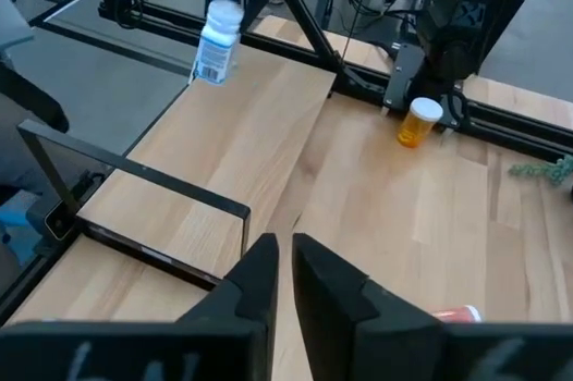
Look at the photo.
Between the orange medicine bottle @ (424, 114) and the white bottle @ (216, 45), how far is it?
319 mm
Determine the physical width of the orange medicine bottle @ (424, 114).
41 mm
